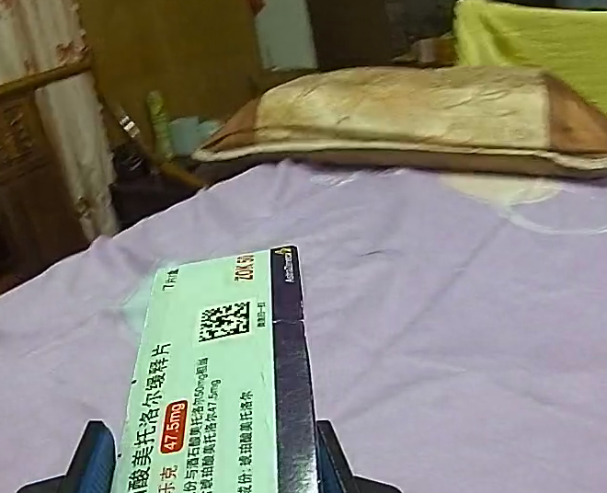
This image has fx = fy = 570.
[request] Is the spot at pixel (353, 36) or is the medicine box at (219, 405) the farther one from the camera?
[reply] the spot at pixel (353, 36)
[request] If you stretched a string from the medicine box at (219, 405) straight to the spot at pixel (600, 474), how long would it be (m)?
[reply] 0.259m
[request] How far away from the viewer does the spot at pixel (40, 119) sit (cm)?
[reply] 111.3cm
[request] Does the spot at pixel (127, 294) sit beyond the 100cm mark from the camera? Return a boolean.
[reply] false
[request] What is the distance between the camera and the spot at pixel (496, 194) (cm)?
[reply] 64.6cm
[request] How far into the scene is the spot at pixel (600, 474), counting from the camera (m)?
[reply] 0.267m
